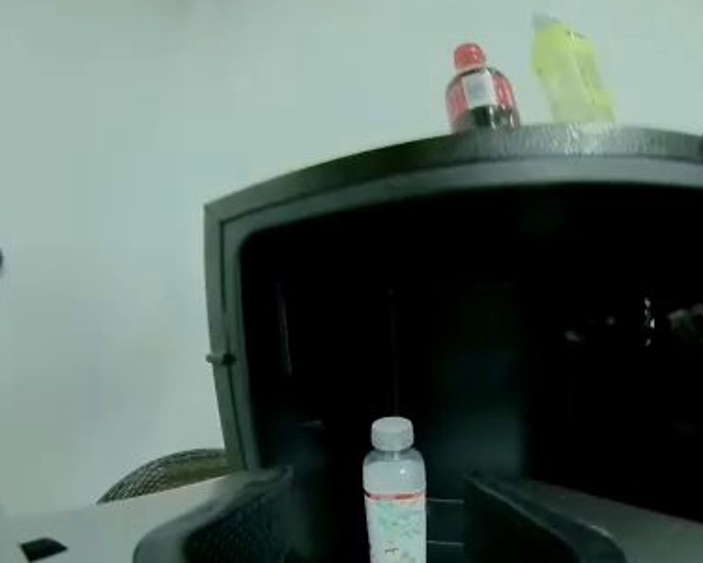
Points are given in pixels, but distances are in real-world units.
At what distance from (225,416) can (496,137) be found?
0.785 ft

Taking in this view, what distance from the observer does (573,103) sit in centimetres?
18.6

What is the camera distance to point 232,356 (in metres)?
0.179

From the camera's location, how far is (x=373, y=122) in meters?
0.587

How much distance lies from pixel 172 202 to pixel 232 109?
29.9 cm

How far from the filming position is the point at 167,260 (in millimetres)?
693

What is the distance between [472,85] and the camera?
0.201 metres

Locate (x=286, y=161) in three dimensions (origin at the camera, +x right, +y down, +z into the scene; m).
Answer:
(-0.149, -0.279, 0.643)

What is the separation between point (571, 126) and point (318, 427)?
275 millimetres

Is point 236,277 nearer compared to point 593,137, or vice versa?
point 593,137

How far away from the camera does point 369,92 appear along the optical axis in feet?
1.962

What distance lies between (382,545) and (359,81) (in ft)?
2.718

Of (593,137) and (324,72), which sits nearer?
(593,137)

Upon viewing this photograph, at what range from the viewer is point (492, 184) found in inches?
4.96

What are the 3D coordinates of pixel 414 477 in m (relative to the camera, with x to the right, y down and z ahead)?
(0.056, 0.178, 0.215)

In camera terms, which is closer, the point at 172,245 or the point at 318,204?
the point at 318,204

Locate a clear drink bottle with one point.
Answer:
(395, 500)

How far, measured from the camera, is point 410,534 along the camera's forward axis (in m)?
0.199
